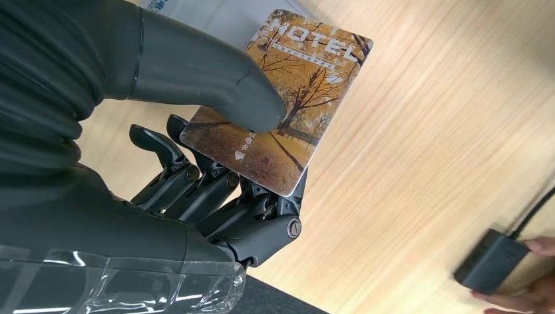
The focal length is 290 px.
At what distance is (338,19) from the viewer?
8.10 inches

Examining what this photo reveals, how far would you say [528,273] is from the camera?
31.5 cm

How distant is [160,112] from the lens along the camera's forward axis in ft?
0.76

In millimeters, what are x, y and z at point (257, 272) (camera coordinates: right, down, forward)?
(-21, 117, 289)

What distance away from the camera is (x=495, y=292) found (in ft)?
1.02

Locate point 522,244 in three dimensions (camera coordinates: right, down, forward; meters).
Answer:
(0.246, 0.088, 0.286)

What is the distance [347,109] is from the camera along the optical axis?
0.23 m

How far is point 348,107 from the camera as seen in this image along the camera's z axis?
23.0cm

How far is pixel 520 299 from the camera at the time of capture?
306 millimetres

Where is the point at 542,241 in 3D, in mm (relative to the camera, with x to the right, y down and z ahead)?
(271, 87, 291)

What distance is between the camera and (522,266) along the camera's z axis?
0.31m

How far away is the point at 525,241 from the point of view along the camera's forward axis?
0.29 m
